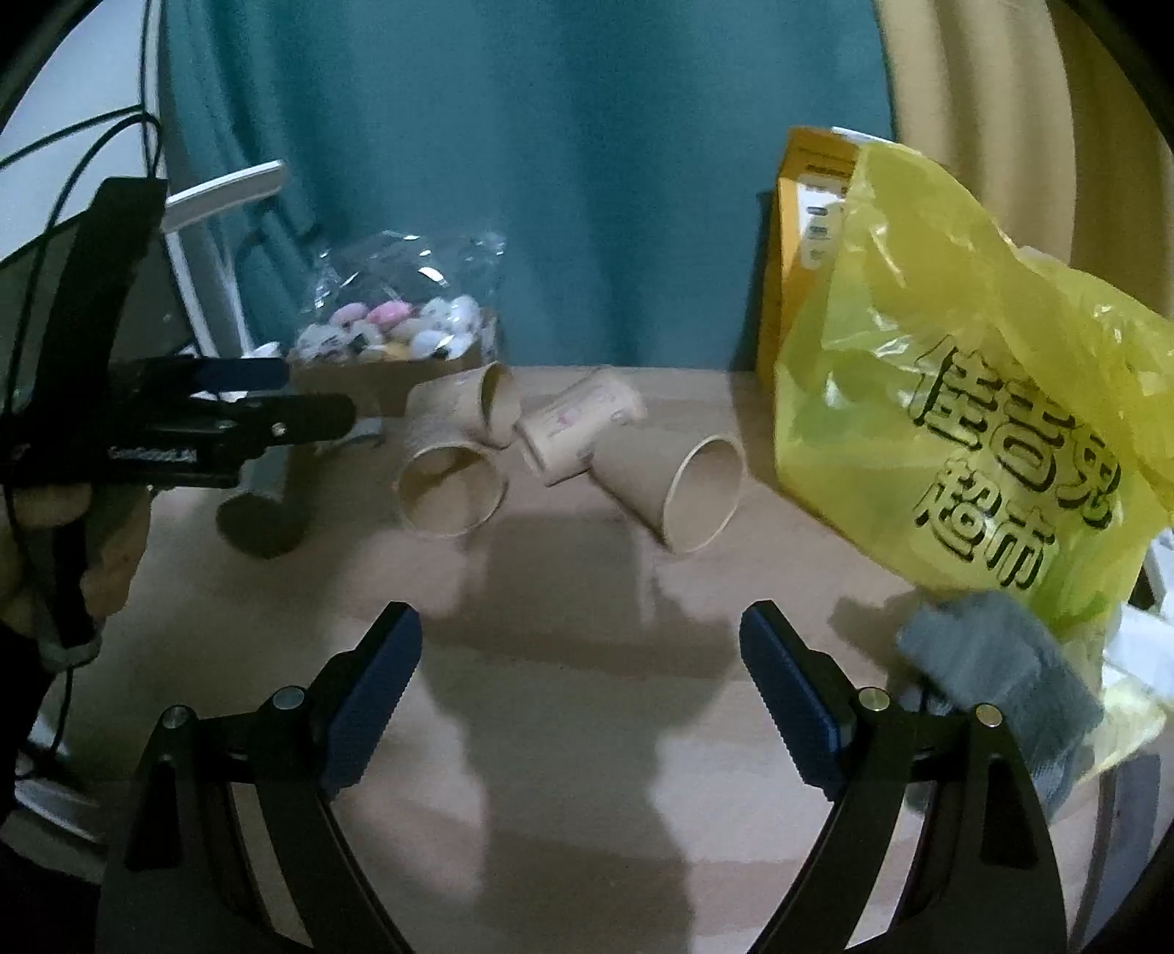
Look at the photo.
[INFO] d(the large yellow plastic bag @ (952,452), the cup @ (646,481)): 8 inches
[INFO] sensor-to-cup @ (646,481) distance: 10 inches
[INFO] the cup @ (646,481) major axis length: 4 inches
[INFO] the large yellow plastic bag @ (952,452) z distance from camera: 8 inches
